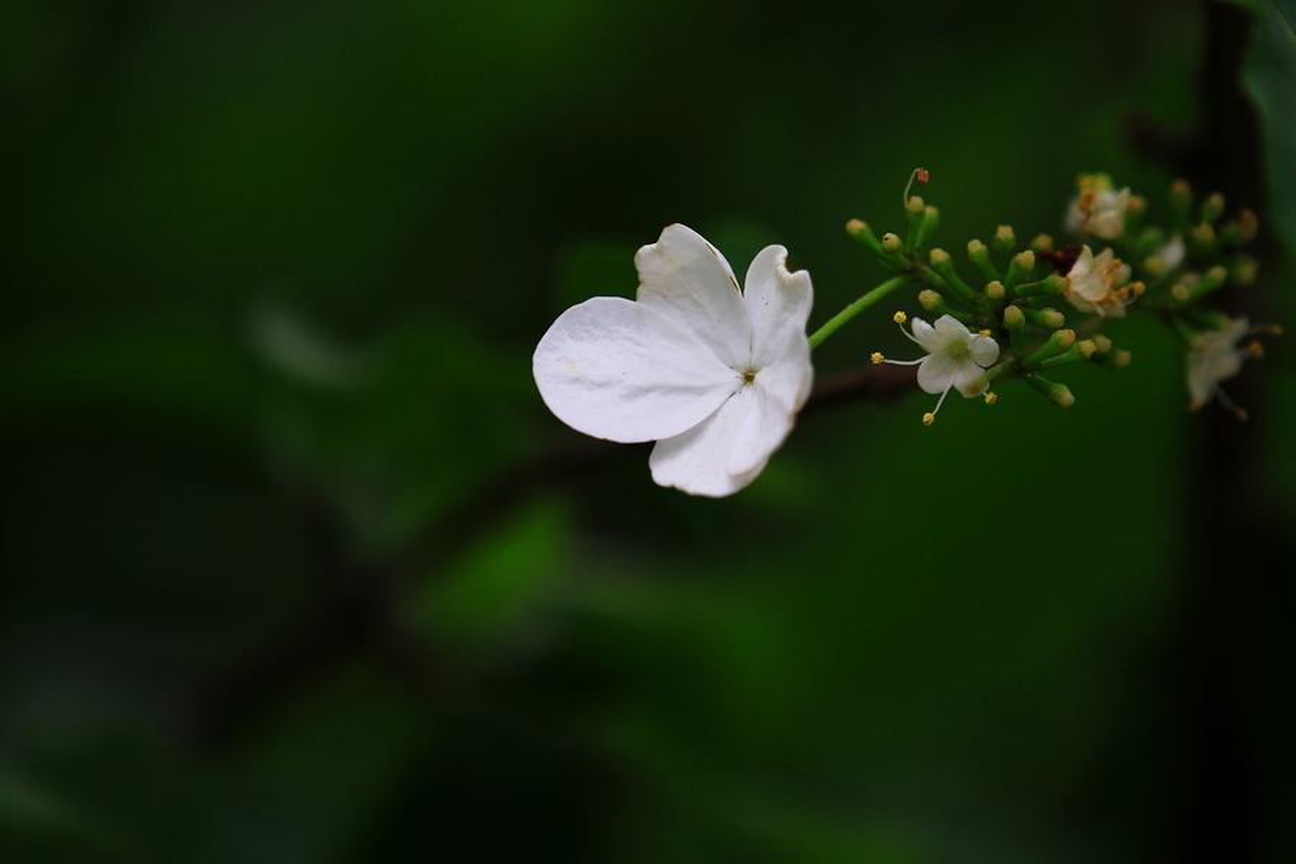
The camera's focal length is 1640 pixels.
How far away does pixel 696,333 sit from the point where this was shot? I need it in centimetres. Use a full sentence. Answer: The z-distance from the camera to pixel 696,333 is 17.0 cm.
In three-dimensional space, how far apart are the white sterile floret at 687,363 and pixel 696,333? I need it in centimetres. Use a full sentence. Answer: The Euclidean distance from the white sterile floret at 687,363 to pixel 696,333 measures 0.3 cm.
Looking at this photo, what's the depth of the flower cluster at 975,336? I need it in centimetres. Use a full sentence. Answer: In this image, the depth of the flower cluster at 975,336 is roughly 15.8 cm.
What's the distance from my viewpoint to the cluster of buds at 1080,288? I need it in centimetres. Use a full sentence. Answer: The camera's distance to the cluster of buds at 1080,288 comes out to 16.3 cm.
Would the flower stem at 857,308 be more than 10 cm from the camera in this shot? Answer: yes
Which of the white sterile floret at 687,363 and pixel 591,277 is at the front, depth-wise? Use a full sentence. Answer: Checking the white sterile floret at 687,363 against pixel 591,277, the one with less depth is the white sterile floret at 687,363.
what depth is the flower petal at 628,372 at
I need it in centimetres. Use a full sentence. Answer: From where the picture was taken, the flower petal at 628,372 is about 16.7 cm away.
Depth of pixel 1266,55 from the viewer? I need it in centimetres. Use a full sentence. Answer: The depth at pixel 1266,55 is 15.9 cm.
